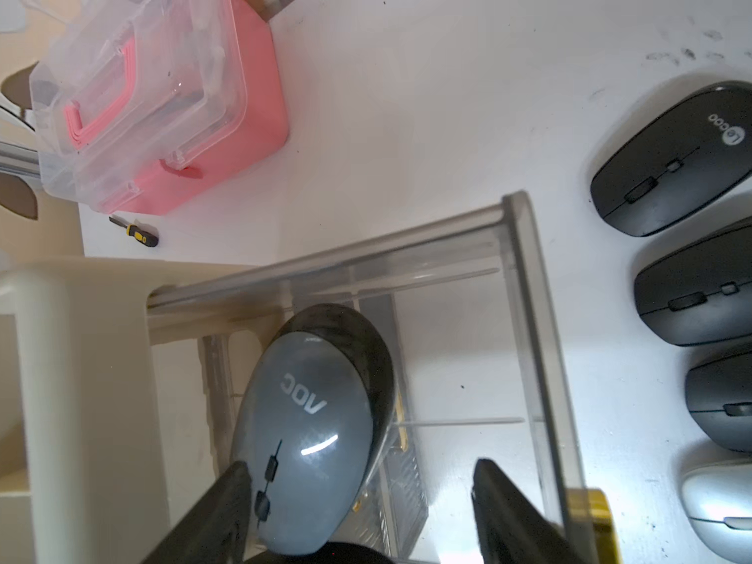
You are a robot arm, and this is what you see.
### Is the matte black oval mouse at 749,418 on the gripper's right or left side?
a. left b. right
b

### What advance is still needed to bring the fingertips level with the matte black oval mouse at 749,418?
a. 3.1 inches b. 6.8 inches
a

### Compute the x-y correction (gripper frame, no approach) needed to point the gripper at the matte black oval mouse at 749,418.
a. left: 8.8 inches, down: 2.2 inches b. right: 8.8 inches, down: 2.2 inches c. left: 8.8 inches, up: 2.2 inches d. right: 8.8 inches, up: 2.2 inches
b

